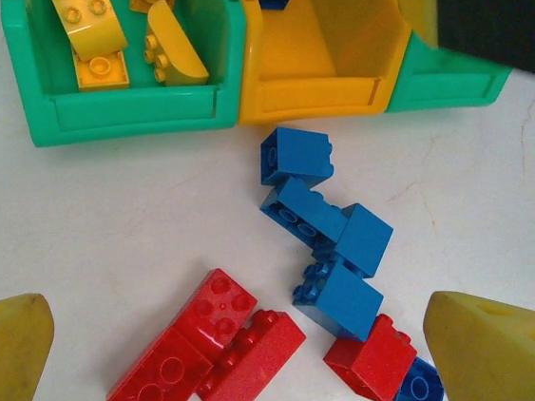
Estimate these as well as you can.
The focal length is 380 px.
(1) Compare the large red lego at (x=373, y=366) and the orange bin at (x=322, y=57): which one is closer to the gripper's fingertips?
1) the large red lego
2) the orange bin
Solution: 1
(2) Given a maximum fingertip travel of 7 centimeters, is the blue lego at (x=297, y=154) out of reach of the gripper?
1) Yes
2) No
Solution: 1
